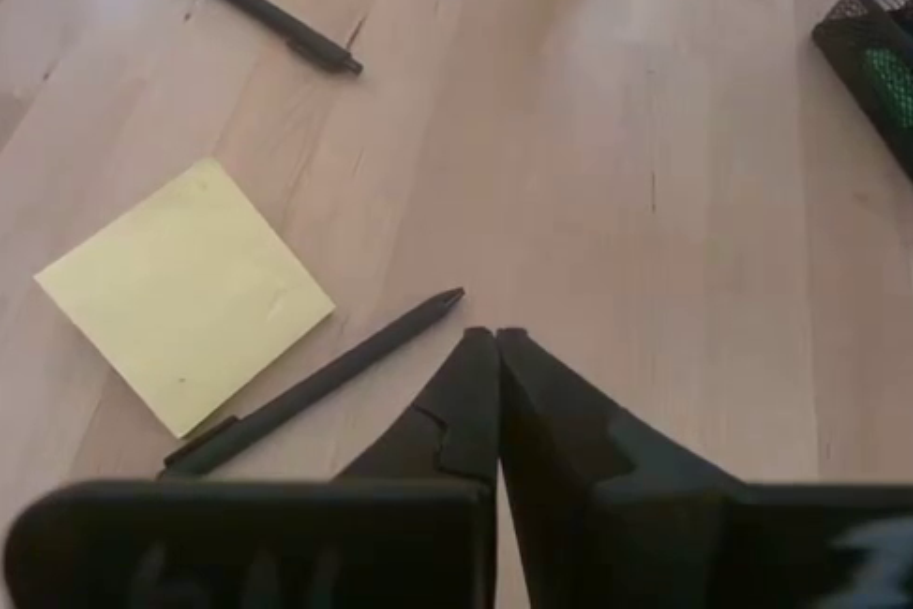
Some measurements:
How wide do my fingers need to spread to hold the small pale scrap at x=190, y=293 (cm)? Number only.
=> 7.4
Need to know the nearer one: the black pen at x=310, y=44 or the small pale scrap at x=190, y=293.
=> small pale scrap
